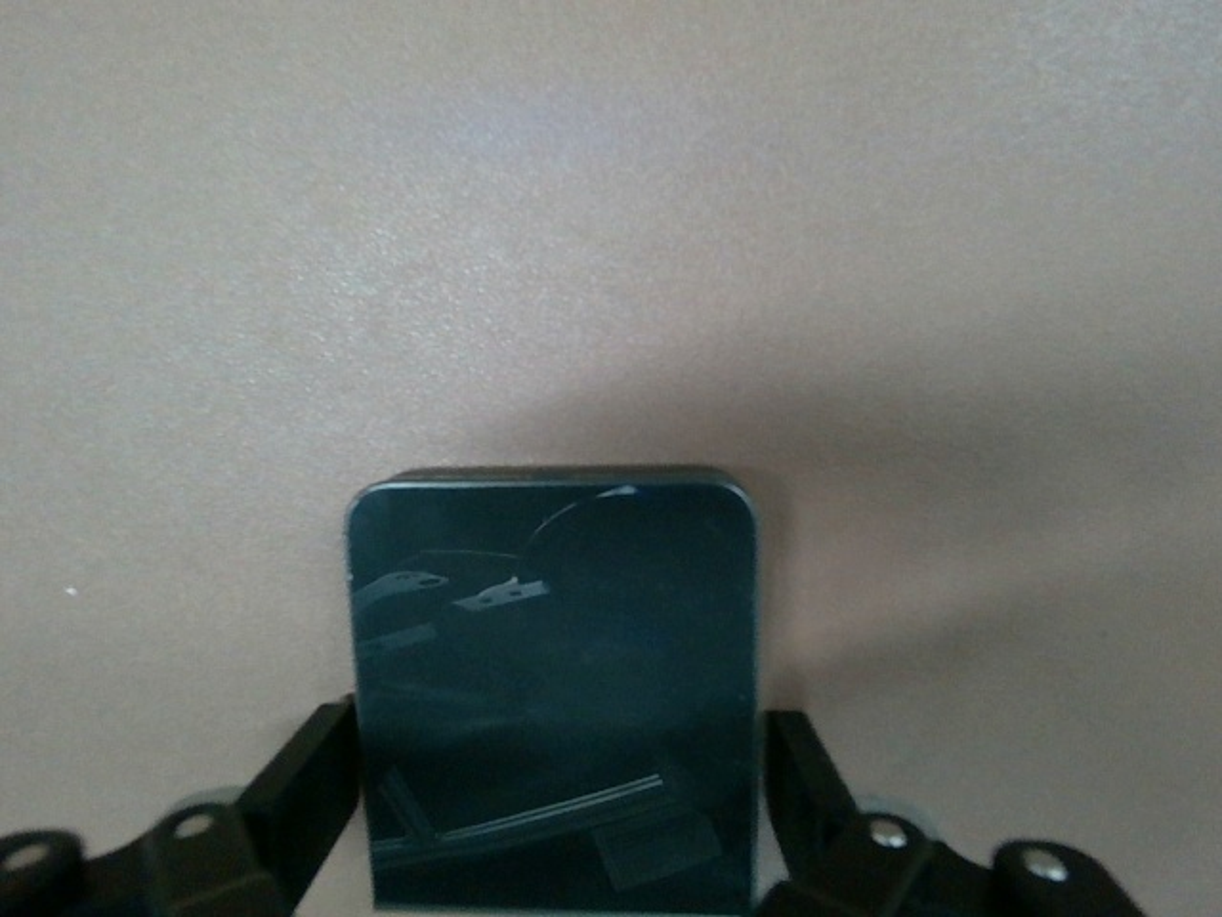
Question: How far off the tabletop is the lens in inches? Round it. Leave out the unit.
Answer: 6

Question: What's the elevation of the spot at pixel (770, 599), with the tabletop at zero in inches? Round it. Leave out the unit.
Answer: 0

